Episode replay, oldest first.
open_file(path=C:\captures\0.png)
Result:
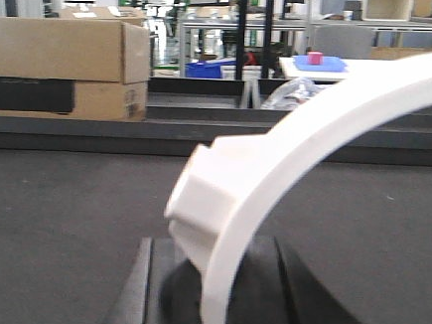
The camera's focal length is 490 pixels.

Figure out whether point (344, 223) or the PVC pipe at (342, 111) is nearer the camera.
The PVC pipe at (342, 111).
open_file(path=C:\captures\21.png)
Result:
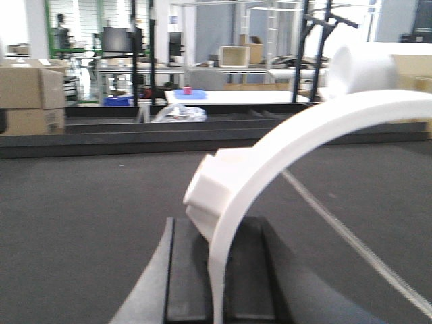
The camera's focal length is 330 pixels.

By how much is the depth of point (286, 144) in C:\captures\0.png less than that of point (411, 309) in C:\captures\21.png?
434 mm.
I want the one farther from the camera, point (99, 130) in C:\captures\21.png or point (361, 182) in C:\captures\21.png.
Point (99, 130) in C:\captures\21.png.
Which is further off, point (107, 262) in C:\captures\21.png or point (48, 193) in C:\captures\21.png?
Point (48, 193) in C:\captures\21.png.
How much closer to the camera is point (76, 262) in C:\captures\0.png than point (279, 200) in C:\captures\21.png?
163 mm.
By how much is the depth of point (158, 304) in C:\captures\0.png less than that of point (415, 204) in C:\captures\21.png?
769 mm.
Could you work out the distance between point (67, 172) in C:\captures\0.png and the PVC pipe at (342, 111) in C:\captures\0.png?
956 mm.
